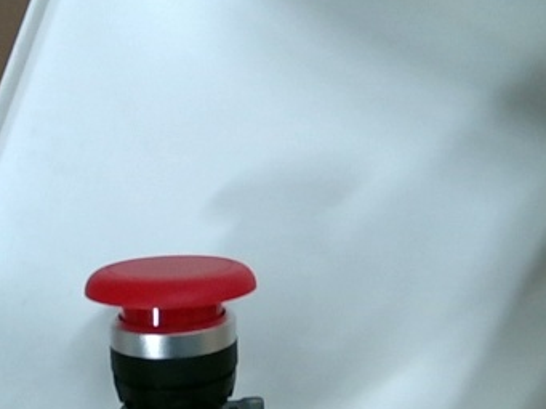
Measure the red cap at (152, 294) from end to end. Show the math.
True size ≈ 3.6 cm
Edge pixels: (87, 294), (245, 294)
Size in the image = 245 - 87 = 158 px
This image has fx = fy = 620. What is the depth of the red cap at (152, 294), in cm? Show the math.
Depth = focal length × true size / size in the image = 620 × 3.6 / 158 = 14.1 cm
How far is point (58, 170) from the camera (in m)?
0.19
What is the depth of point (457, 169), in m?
0.20
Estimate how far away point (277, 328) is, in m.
0.20
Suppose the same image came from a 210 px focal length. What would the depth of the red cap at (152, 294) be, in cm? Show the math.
Depth = focal length × true size / size in the image = 210 × 3.6 / 158 = 4.8 cm
